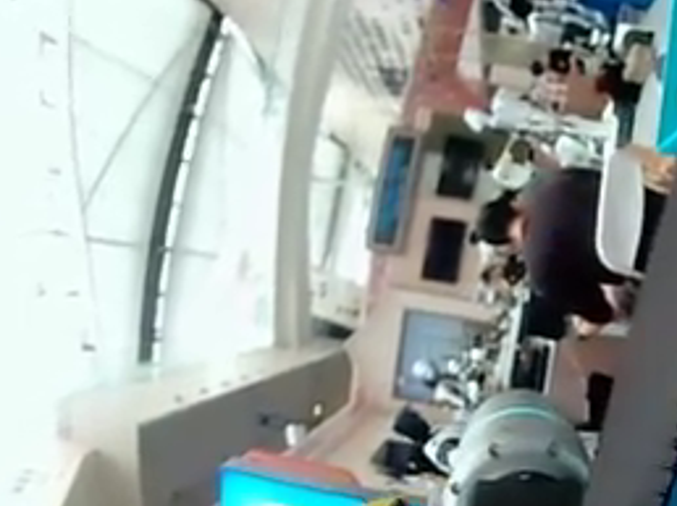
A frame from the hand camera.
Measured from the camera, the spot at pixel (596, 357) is 2256 millimeters away.
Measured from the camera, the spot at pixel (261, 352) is 8233 millimeters away.
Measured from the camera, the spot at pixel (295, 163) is 7659 millimeters away.
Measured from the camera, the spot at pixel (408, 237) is 7284 millimeters away.
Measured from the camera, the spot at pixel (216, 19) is 8264 millimeters away.
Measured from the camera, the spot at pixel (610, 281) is 1722 millimeters away.
